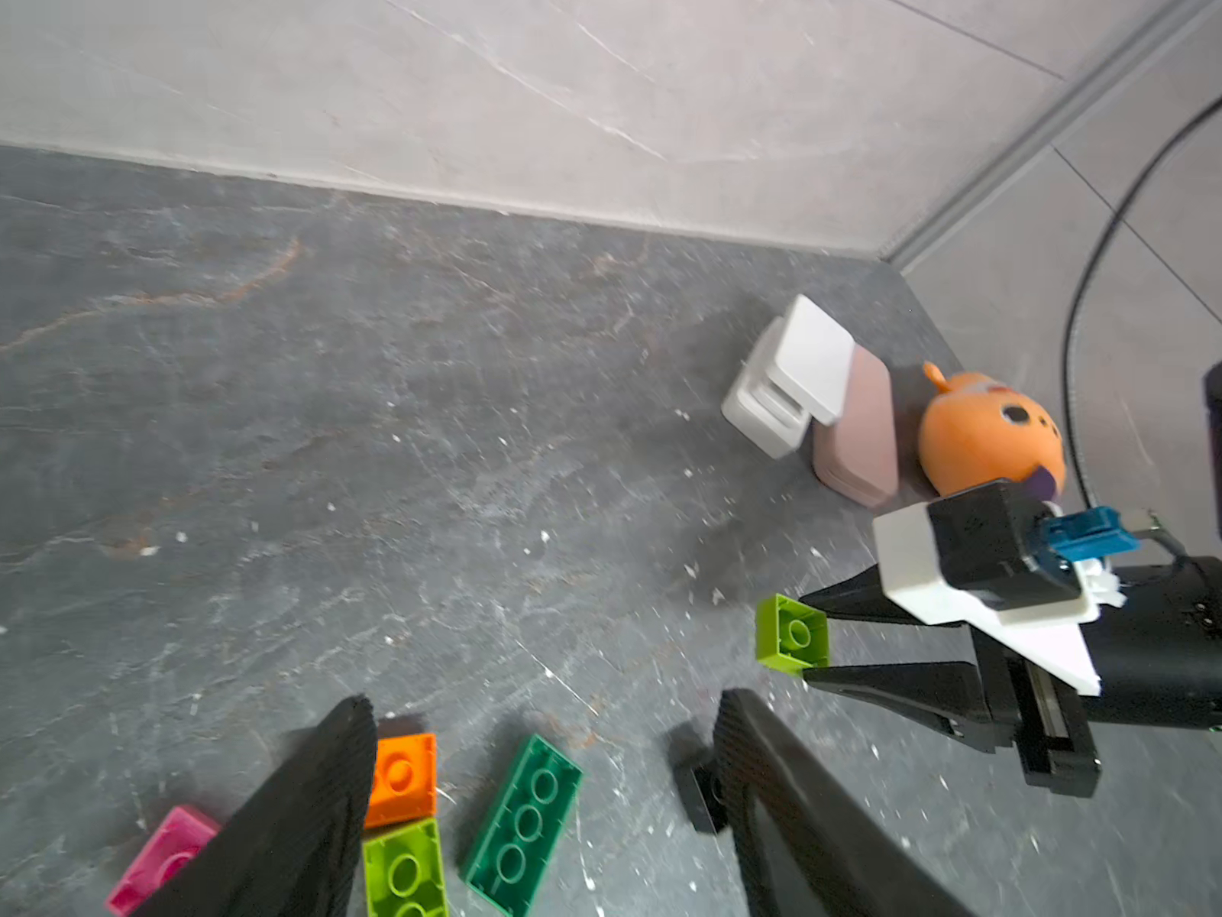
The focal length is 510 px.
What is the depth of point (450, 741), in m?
0.27
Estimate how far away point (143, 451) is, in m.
0.28
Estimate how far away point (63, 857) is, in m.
0.20
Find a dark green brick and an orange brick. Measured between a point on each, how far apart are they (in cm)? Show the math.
Dark green brick: pixel (524, 821), depth ~ 24.8 cm
Orange brick: pixel (399, 776), depth ~ 24.4 cm
Gap in the image plane ~ 6.3 cm
Depth gap = 24.8 - 24.4 = 0.4 cm
Total distance = sqrt(gap in the image plane**2 + depth gap**2) = sqrt(6.3**2 + 0.4**2) = 6.3 cm
